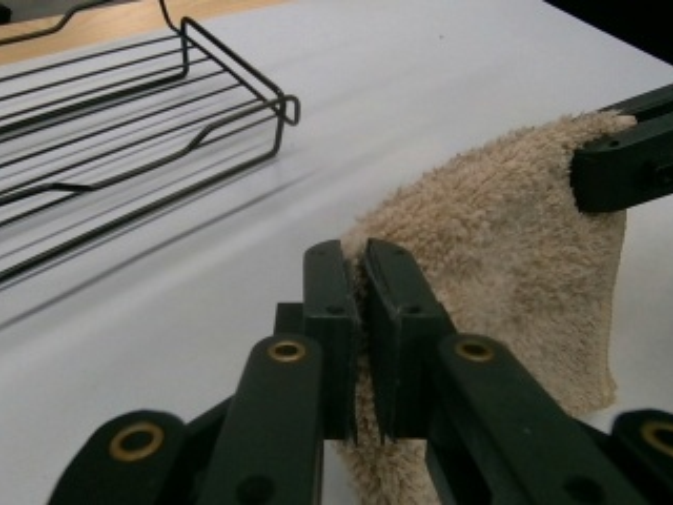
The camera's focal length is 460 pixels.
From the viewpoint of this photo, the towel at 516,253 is 147mm away.
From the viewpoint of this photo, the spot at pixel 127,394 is 184mm away.
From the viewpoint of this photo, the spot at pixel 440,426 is 72mm away.
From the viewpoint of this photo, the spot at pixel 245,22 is 400mm away.
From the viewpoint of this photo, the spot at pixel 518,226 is 147mm away.
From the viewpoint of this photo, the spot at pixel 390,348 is 80mm away.
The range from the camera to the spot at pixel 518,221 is 146mm.
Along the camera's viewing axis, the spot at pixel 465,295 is 137mm out.
